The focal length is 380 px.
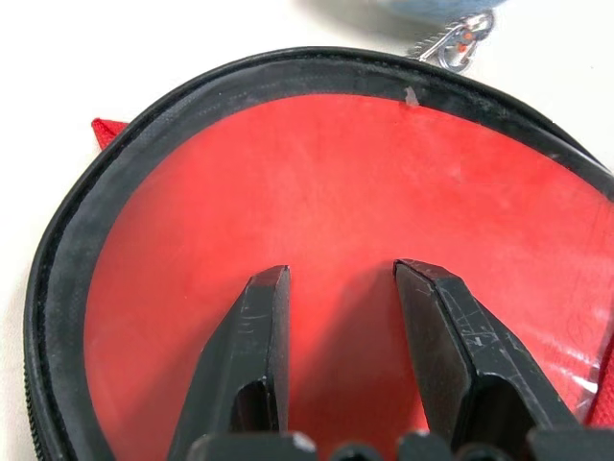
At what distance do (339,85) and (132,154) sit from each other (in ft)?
0.230

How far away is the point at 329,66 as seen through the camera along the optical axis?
0.129 meters

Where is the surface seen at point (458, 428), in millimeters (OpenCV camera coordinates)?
(26, 34, 65)

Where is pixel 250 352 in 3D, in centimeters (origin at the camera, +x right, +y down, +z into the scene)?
(-0.9, 2.0, 6.3)

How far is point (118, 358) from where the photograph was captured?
0.090 metres

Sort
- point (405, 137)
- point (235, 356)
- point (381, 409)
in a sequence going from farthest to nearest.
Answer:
point (405, 137) → point (381, 409) → point (235, 356)

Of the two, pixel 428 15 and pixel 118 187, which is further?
pixel 428 15

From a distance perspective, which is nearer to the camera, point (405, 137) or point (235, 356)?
point (235, 356)

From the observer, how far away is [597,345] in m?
0.100

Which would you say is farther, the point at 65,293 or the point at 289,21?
the point at 289,21

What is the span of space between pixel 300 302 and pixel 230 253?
0.92 inches

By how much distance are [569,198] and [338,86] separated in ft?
0.272

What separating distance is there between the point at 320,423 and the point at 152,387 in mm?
41

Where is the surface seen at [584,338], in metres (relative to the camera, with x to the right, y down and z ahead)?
(0.075, 0.029, 0.101)

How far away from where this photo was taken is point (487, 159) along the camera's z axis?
12.3cm

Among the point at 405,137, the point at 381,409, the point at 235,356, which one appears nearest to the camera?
the point at 235,356

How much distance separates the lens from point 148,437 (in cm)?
8.5

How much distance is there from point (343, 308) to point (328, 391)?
2.1 centimetres

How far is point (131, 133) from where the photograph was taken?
109 mm

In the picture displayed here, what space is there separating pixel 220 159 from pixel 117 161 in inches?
1.13

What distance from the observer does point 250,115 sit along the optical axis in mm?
122

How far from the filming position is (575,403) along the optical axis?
0.095 m

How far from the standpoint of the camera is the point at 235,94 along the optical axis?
12.2 centimetres
